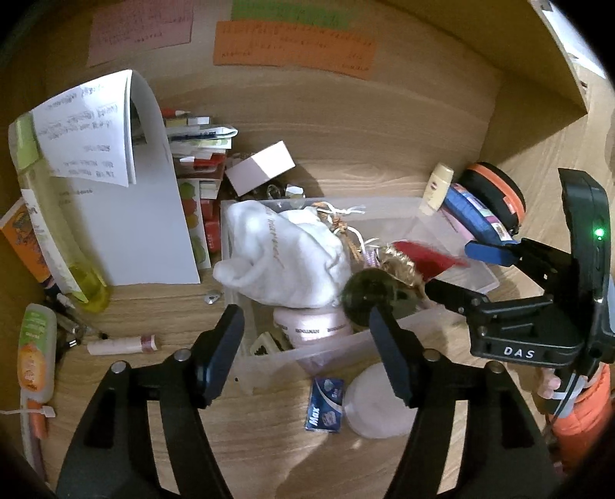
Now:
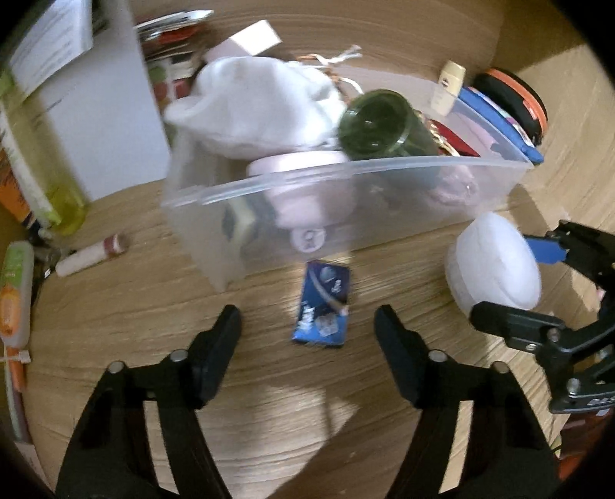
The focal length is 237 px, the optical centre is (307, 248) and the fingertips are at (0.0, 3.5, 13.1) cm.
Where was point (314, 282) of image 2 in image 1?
[319, 391]
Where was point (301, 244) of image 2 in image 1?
[310, 366]
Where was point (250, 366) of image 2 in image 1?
[272, 445]
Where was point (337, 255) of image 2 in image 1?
[335, 370]
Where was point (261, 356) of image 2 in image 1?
[281, 438]
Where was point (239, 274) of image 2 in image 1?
[264, 383]
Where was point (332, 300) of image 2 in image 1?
[332, 402]
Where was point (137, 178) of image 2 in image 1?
[163, 278]
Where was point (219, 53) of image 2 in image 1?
[240, 175]
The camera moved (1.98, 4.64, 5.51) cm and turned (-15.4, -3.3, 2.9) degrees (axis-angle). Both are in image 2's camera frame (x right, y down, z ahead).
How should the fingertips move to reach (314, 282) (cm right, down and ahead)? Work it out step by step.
In image 1: (319, 391)
Lens distortion: too large to triangulate
Estimated depth ≈ 13.3 cm
Right of the camera = (x − centre x) × depth / focal length = (314 − 307) × 13.3 / 237 = 0.4 cm
Down from the camera = (y − centre y) × depth / focal length = (282 − 248) × 13.3 / 237 = 1.9 cm
Offset = (right, down, depth) − fingertips = (0.4, 1.9, 13.3) − (0.0, 3.5, 13.1) = (0.4, -1.6, 0.2) cm
Between the fingers? maybe
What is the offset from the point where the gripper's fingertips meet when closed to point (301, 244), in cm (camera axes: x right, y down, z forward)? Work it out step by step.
In image 1: (310, 366)
Lens distortion: too large to triangulate
Estimated depth ≈ 12.6 cm
Right of the camera = (x − centre x) × depth / focal length = (301 − 307) × 12.6 / 237 = -0.3 cm
Down from the camera = (y − centre y) × depth / focal length = (244 − 248) × 12.6 / 237 = -0.2 cm
Offset = (right, down, depth) − fingertips = (-0.3, -0.2, 12.6) − (0.0, 3.5, 13.1) = (-0.3, -3.7, -0.5) cm
Between the fingers? no
